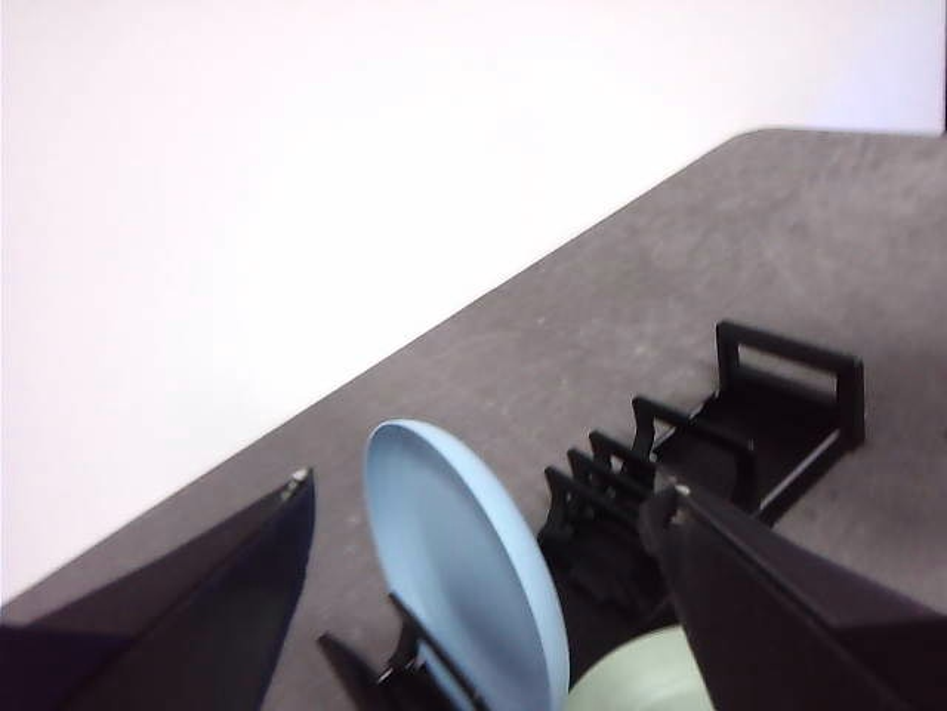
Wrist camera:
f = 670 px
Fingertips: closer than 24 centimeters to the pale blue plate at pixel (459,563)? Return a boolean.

false

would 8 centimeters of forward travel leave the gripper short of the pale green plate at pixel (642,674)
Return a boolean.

true

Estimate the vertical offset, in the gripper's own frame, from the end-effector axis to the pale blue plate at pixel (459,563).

down: 20.1 centimeters

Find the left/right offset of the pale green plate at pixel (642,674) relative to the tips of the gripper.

right: 9.6 centimeters

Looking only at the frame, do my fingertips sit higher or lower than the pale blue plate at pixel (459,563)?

higher

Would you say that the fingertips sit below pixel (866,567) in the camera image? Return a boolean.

false

